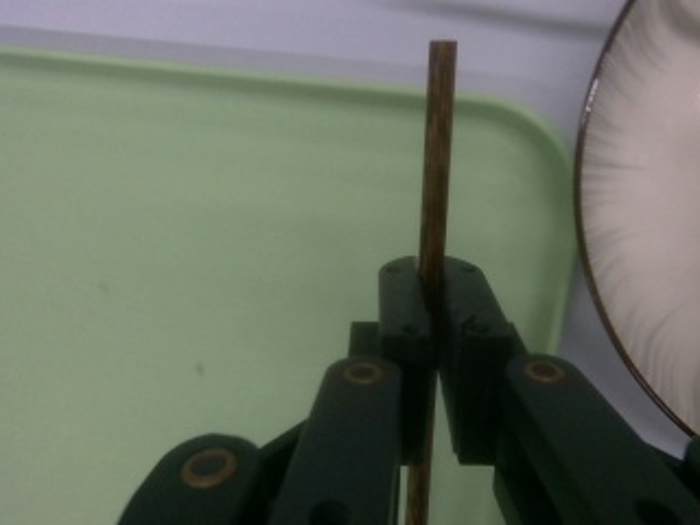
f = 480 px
Locate a thin dark brown chopstick and estimate the distance from the camera (cm). -> 436,154, 9.3 cm
How far would I have to move to get from the surface at 359,173 to the surface at 237,138 in a straight line? -> 4.8 cm
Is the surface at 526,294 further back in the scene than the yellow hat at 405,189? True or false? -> I can't tell, because I don't see any yellow hat.
